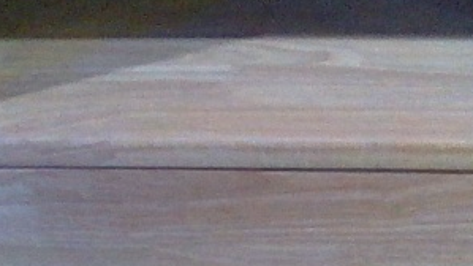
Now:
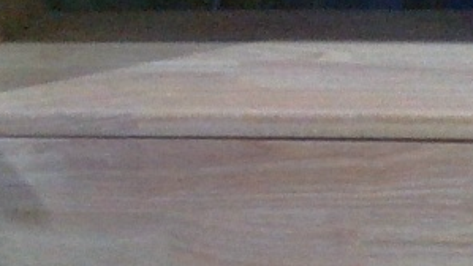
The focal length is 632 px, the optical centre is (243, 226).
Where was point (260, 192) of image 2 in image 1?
[258, 227]
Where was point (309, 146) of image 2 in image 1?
[315, 178]
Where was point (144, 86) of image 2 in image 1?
[125, 101]
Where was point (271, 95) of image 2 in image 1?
[271, 115]
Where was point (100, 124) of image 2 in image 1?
[72, 153]
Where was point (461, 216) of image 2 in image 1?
out of view
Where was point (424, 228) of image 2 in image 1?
[445, 265]
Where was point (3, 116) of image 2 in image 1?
out of view
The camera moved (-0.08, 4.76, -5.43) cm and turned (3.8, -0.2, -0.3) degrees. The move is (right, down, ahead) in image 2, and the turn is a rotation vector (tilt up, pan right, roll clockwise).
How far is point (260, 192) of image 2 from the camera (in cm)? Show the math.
Same point in image 1: (258, 227)
Lens distortion: small
Without the rotation = (258, 227) rotated by (-3.8, 0.2, 0.3) degrees = (260, 269)
Disparity in y = 269 - 192 = 77 px
Pixels from centre = 269 - 226 = 43 px
Depth = (focal length · move down - pixels from centre · move ahead) / disparity = (632 · 4.76 - 43 · (-5.43)) / 77 = (3008.32 - (-233.49)) / 77 = 3241.81 / 77 = 42.1 cm
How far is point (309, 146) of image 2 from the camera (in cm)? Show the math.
Same point in image 1: (315, 178)
Lens distortion: small
Without the rotation = (315, 178) rotated by (-3.8, 0.2, 0.3) degrees = (317, 220)
Disparity in y = 220 - 146 = 74 px
Pixels from centre = 220 - 226 = -6 px
Depth = (focal length · move down - pixels from centre · move ahead) / disparity = (632 · 4.76 - (-6) · (-5.43)) / 74 = (3008.32 - 32.58) / 74 = 2975.74 / 74 = 40.2 cm
